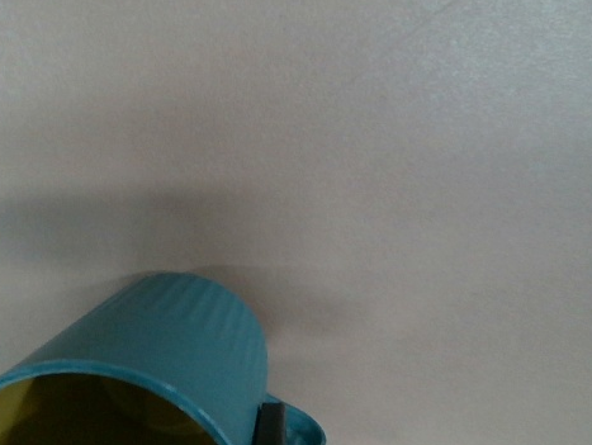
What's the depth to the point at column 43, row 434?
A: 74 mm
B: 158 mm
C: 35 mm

B

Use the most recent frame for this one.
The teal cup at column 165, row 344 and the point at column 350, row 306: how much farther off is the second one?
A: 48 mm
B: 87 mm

B

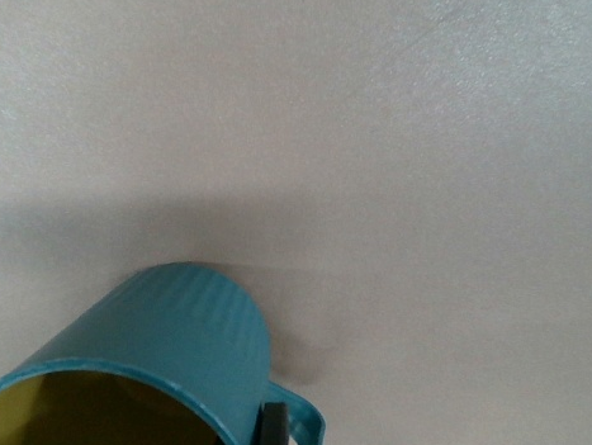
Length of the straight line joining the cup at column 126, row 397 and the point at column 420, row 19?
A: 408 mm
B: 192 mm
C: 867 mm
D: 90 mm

B

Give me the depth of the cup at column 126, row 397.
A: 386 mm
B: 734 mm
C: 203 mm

C

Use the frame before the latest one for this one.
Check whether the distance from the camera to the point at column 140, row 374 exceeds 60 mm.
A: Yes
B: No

A

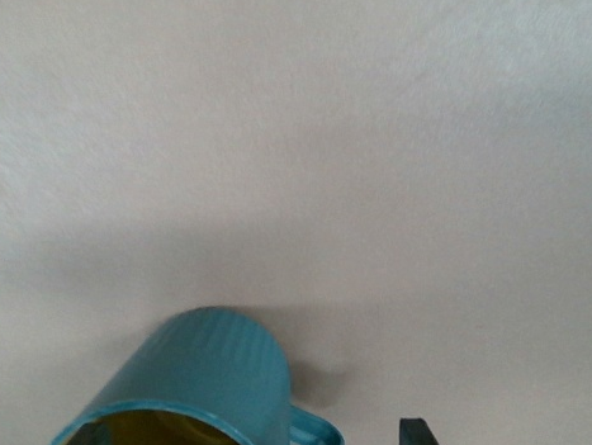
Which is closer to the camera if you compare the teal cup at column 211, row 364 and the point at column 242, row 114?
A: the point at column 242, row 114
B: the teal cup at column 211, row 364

B

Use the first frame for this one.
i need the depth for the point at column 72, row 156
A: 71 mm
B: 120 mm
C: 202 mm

C

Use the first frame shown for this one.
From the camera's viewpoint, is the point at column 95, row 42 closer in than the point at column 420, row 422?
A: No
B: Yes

B

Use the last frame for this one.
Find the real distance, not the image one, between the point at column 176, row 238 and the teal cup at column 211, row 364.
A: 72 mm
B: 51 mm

A

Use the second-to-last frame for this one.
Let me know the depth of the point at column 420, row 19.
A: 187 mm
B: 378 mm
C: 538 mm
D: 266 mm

A

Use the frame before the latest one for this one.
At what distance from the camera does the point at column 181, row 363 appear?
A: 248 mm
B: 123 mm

B

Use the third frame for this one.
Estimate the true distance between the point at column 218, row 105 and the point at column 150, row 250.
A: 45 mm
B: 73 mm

B

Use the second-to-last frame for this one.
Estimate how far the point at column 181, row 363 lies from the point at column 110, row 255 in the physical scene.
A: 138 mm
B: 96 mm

B

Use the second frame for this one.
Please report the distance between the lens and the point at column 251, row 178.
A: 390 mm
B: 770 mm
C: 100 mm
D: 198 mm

D

